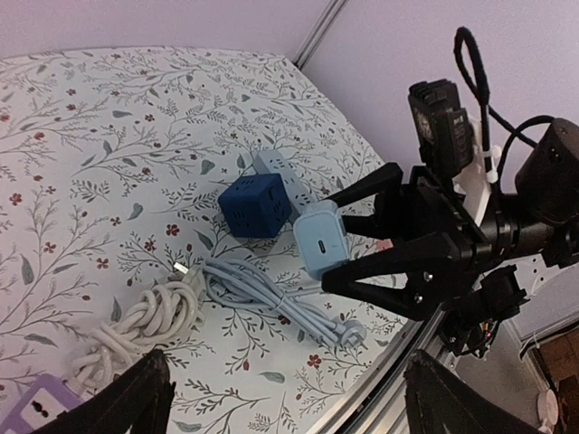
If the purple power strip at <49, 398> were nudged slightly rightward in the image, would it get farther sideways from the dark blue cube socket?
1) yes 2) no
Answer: 2)
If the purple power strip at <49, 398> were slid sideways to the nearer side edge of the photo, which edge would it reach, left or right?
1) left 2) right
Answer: 1)
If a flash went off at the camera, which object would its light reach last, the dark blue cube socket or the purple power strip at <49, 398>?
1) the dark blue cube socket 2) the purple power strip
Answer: 1)
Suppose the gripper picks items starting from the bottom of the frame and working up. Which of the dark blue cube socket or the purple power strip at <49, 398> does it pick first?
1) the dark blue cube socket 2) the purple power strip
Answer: 2)
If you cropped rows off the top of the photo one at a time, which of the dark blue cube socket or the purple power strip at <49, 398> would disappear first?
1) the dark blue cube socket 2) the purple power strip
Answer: 1)
